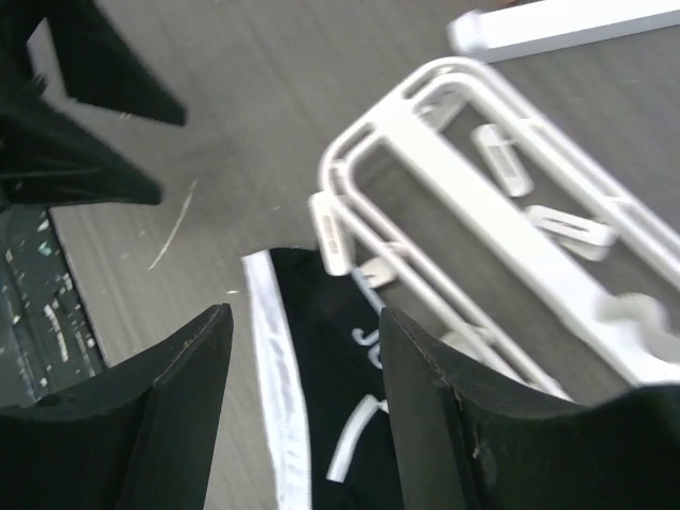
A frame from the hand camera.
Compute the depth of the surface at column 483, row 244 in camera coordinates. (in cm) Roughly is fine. 32
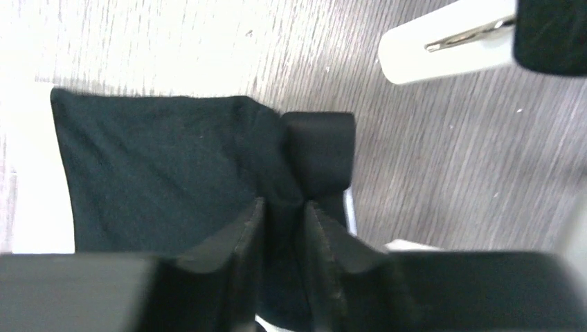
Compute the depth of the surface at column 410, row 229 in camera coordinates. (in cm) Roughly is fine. 16
